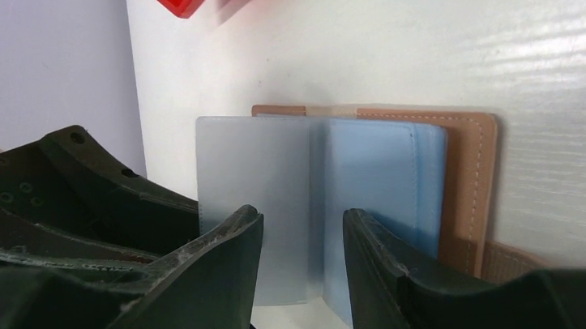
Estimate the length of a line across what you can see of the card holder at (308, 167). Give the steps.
Real span ~ 9.1 cm
Edges: (311, 298), (322, 117)
Span in the image = sqrt((322 - 311)**2 + (298 - 117)**2) = 181 px
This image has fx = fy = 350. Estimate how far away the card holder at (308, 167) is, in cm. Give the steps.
Depth = focal length * real span / span in the image = 350 * 9.1 / 181 = 17.6 cm
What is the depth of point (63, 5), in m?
0.56
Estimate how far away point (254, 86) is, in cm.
23.8
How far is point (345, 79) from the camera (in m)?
0.16
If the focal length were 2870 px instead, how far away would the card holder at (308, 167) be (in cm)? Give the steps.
Depth = focal length * real span / span in the image = 2870 * 9.1 / 181 = 144.3 cm
